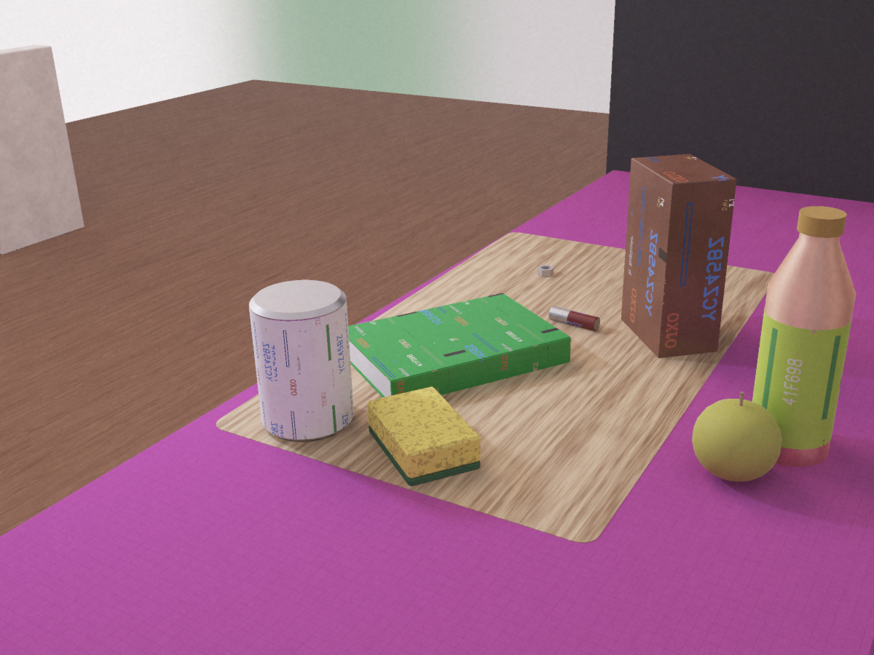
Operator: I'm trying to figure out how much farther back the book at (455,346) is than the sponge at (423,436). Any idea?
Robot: 14.5 cm
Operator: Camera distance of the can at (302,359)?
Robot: 70.5 cm
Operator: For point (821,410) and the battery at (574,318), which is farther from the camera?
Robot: the battery at (574,318)
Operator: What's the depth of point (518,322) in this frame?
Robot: 87.7 cm
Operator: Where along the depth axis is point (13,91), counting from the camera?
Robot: 335.0 cm
